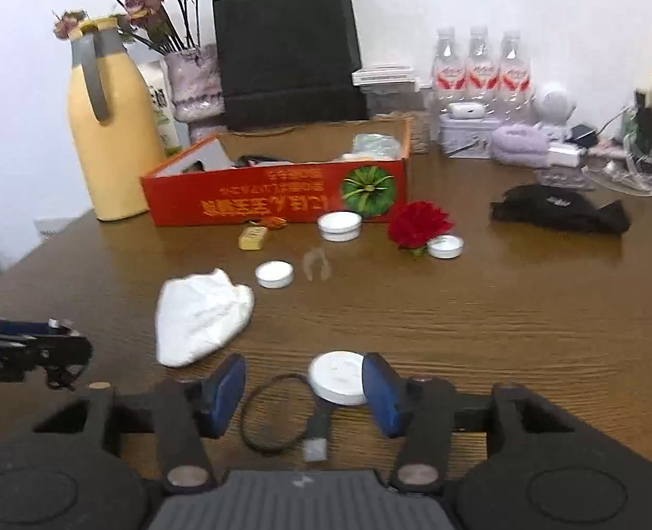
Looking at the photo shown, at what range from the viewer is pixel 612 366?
0.207 metres

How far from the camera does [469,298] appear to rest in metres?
0.291

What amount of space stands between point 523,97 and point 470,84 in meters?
0.100

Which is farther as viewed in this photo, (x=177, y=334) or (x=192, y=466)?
(x=177, y=334)

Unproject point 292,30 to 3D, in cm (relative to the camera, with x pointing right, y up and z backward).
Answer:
(-5.2, 39.7, -58.0)

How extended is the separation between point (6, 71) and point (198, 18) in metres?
0.857

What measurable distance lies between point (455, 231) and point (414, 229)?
60 mm

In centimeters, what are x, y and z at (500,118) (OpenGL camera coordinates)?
(30.3, 25.2, -59.7)

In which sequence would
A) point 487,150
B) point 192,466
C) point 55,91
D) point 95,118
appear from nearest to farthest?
point 192,466 < point 95,118 < point 487,150 < point 55,91

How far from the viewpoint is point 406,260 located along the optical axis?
1.141 ft

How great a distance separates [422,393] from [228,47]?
0.713 m

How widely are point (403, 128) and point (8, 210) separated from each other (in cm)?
153.6

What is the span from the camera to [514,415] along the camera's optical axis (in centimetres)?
7.4

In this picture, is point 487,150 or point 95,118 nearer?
point 95,118

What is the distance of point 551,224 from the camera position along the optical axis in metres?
0.361

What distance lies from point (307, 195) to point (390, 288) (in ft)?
0.512

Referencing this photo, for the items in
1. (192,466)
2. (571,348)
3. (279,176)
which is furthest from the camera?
(279,176)

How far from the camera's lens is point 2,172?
110.2 centimetres

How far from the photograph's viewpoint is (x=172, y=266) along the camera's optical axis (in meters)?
0.388

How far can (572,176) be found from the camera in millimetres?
488

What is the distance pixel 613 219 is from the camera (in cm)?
33.0

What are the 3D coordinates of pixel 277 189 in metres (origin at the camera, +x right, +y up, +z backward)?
(-0.053, 0.082, -0.420)

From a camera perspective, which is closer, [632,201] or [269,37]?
[632,201]
